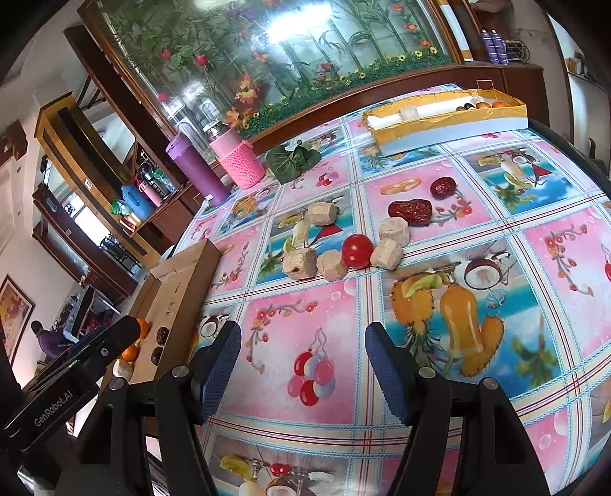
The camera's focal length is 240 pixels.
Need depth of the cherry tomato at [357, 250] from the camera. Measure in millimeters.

194 mm

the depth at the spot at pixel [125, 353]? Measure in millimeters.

287 mm

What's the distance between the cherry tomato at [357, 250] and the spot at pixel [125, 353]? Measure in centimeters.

38.8 cm

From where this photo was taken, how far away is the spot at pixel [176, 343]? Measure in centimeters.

24.0 cm

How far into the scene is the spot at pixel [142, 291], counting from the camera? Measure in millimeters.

396 mm

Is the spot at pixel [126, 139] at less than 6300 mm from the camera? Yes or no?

yes

